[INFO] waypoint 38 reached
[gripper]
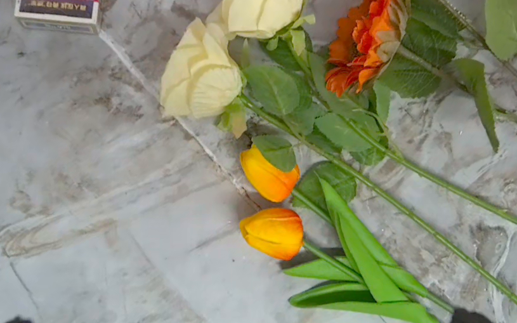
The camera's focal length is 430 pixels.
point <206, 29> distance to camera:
11.7 in
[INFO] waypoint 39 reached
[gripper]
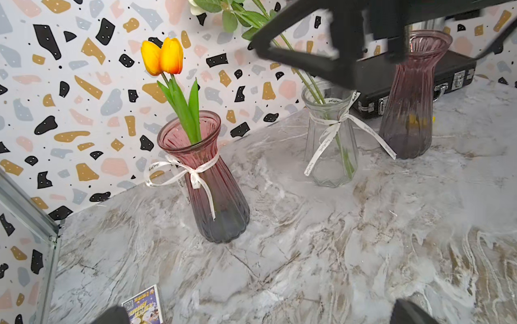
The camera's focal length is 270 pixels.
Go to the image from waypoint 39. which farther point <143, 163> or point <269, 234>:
Point <143, 163>
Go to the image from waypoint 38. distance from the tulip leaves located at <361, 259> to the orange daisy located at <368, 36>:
6.0 in
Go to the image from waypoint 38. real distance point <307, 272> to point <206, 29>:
7.2 in
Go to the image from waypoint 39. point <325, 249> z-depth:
17.9 in
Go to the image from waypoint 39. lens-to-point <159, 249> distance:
20.7 in
